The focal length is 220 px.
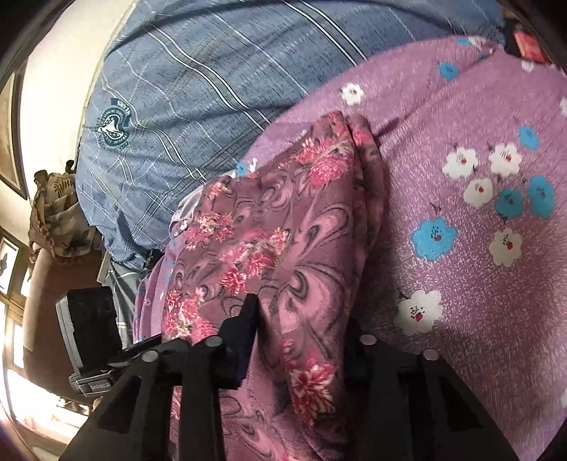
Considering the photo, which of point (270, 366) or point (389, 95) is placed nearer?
point (270, 366)

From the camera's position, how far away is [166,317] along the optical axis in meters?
0.169

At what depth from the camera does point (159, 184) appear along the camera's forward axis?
14.22 inches

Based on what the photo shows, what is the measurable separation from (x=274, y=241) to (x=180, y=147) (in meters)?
0.273

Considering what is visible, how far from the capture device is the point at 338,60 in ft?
0.565

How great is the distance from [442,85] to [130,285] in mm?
793

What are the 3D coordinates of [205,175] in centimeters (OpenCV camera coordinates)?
(-13.6, -11.2, 33.0)

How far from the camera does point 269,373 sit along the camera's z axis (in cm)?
9.4

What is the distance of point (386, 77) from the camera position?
0.138 meters

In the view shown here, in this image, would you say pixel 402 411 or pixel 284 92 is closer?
pixel 402 411

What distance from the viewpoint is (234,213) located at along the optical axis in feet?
0.645

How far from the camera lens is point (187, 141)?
292 mm

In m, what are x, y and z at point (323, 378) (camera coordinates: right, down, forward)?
(0.013, 0.050, 0.069)

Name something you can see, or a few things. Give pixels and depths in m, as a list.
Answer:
- cloth [284,220]: 0.154 m

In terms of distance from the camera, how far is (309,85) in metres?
0.205

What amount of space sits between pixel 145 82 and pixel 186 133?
5.07 inches

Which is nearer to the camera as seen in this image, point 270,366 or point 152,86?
point 270,366

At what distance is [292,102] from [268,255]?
0.194m
